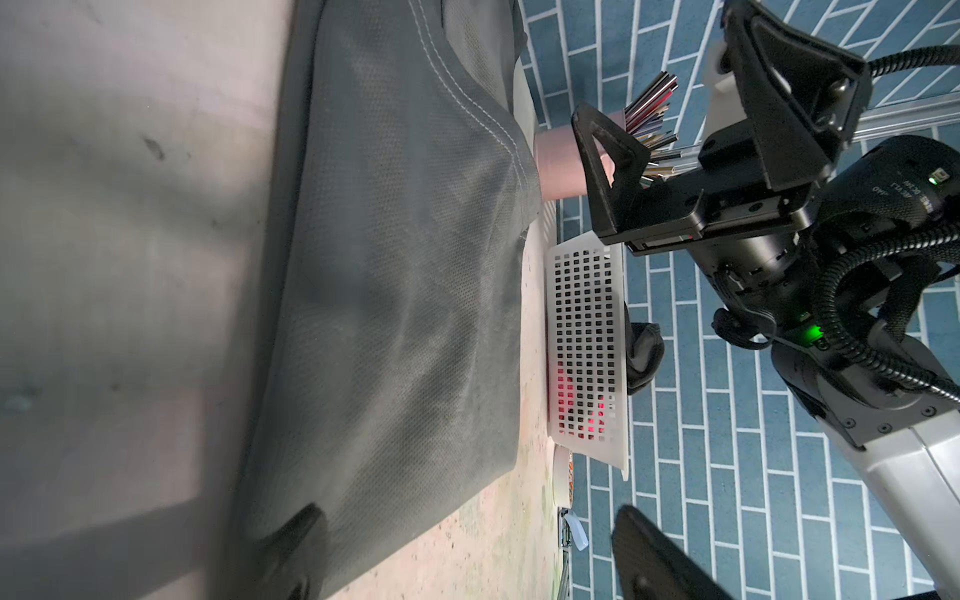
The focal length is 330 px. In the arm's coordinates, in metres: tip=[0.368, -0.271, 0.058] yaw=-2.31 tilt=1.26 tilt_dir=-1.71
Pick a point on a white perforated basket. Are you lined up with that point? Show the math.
White perforated basket: at (585, 265)
Going straight down, the gripper lands at: (343, 500)
Offset right in the picture ≈ 0.413 m
Offset up in the picture ≈ 0.170 m
Picture right, in the arm's axes = (cos(yaw), sin(yaw)) = (cos(-2.31), sin(-2.31)) = (-0.674, -0.739)
Picture up, in the arm's axes = (-sin(yaw), cos(yaw)) = (0.739, -0.674)
Move = offset right × picture right + offset up × picture up = 0.413 × (-0.674, -0.739) + 0.170 × (0.739, -0.674) = (-0.153, -0.420) m
Target = tip + move = (0.368, -0.271) + (-0.153, -0.420) = (0.215, -0.691) m
Distance to move = √((-0.153)² + (-0.420)²) = 0.447 m
Lined up (within 0.02 m)? 0.447 ≥ 0.02, so no
